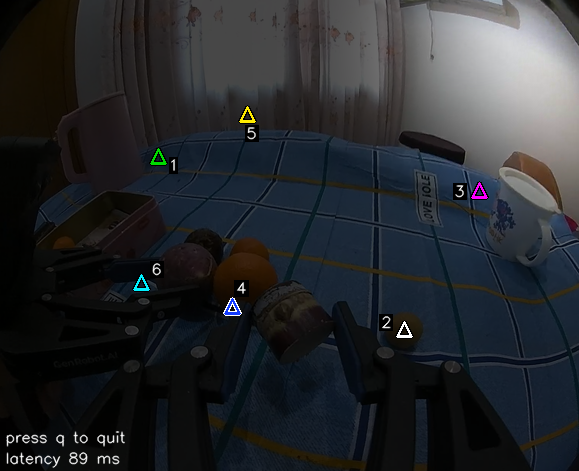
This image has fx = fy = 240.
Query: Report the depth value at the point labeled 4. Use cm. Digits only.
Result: 15.2
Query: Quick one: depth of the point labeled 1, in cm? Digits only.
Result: 46.9
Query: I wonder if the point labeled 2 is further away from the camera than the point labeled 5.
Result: No.
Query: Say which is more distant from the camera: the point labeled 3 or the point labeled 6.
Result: point labeled 3
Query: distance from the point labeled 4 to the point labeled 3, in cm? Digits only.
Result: 37.2
